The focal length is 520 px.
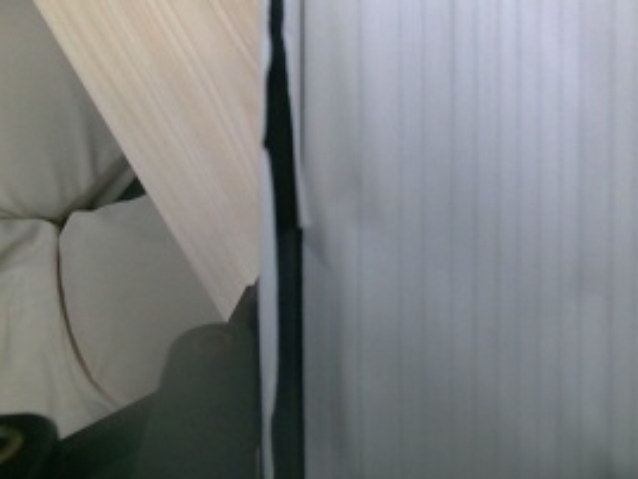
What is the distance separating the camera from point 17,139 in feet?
1.28

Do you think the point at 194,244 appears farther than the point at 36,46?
No

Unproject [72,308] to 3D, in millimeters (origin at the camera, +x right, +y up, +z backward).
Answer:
(-168, -47, -380)

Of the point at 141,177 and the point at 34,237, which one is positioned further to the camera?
the point at 34,237

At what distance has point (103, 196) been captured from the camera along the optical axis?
0.45 metres

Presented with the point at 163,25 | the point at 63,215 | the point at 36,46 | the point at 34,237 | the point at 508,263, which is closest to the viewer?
the point at 508,263

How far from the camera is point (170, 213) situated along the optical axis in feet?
0.95

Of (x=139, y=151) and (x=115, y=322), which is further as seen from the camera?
(x=115, y=322)

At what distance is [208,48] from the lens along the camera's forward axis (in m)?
0.28

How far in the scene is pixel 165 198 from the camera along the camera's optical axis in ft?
0.95

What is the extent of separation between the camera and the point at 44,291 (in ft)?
1.26

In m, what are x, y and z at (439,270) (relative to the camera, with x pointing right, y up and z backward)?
(0.015, -0.004, -0.061)

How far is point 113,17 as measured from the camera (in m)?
0.28

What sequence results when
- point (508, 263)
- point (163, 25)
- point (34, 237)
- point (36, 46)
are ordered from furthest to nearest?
1. point (34, 237)
2. point (36, 46)
3. point (163, 25)
4. point (508, 263)

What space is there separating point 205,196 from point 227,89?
57 millimetres

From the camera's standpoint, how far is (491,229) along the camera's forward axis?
6.0 centimetres

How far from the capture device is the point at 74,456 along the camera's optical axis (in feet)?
0.22

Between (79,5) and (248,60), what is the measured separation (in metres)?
0.10

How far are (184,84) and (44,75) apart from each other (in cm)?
15.8

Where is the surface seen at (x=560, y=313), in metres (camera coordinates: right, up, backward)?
(0.029, -0.009, -0.059)

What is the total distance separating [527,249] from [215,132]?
0.24 metres

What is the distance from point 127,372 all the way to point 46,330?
6.1 cm

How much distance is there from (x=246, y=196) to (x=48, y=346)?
0.20m
